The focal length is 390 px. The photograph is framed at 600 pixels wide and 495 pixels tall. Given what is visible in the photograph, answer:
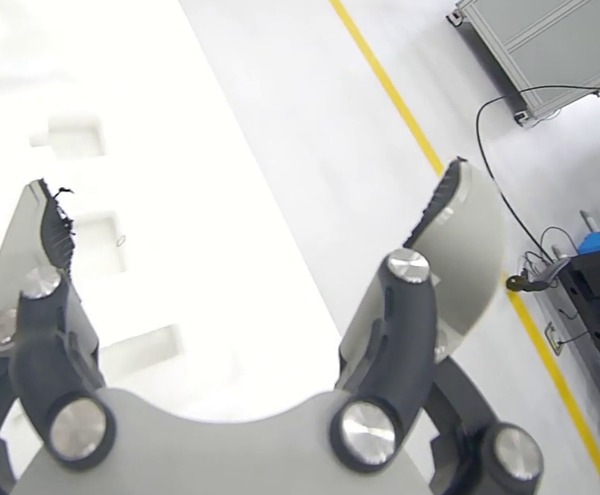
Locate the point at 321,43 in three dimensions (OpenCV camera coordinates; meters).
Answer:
(0.099, -0.894, 1.596)

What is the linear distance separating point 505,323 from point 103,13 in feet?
6.070

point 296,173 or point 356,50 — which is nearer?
point 296,173

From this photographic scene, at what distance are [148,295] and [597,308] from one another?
2217 millimetres

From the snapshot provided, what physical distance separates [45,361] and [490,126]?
2687 mm

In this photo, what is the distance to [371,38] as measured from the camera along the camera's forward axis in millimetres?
1854

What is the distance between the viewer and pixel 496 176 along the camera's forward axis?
2.177 m

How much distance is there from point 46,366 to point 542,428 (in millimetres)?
2034

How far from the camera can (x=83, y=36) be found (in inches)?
13.08

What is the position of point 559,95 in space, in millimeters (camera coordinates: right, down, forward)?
(1622, -932, 2429)

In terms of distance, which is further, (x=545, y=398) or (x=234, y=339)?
(x=545, y=398)

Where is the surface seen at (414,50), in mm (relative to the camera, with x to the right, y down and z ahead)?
(653, -1099, 2096)

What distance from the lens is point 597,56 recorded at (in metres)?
2.222

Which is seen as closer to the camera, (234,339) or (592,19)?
(234,339)

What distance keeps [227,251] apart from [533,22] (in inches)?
113.14

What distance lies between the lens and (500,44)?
8.222 ft

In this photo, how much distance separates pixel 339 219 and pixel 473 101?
1.552 m

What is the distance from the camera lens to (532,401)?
1.724m

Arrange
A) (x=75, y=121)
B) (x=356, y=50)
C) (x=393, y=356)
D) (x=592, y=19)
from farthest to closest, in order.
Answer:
(x=592, y=19)
(x=356, y=50)
(x=75, y=121)
(x=393, y=356)

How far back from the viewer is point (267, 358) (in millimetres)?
374

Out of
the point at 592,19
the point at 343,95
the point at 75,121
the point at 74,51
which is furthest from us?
the point at 592,19

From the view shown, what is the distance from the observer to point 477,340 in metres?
1.622

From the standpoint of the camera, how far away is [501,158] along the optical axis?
7.507 feet
